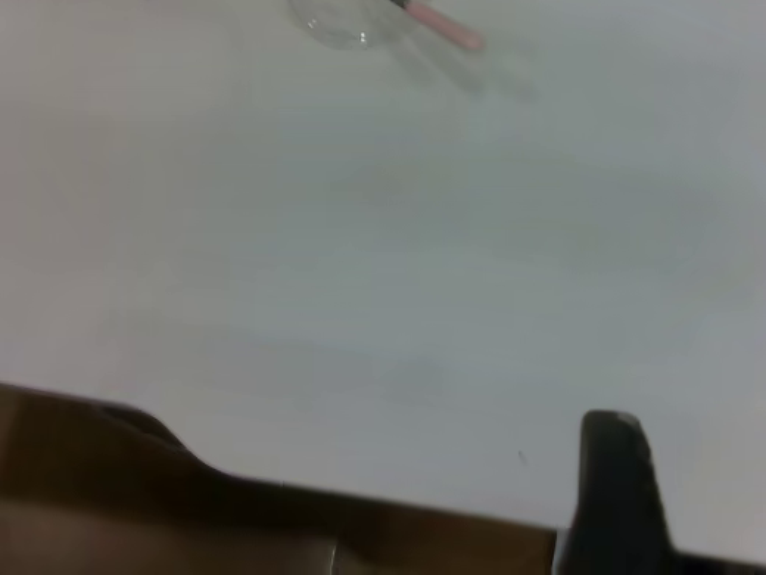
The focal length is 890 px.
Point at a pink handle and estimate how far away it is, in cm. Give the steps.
Pixel: (457, 33)
Edge pixels: (406, 6), (482, 47)
Span in pixels = √((482 − 406)² + (47 − 6)²) = 86 px
Physical span ≈ 5.3 cm
Depth = focal length × physical span / span in pixels = 890 × 5.3 / 86 = 54.8 cm
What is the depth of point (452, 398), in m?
0.455
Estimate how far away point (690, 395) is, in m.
0.458
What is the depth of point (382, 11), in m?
0.538
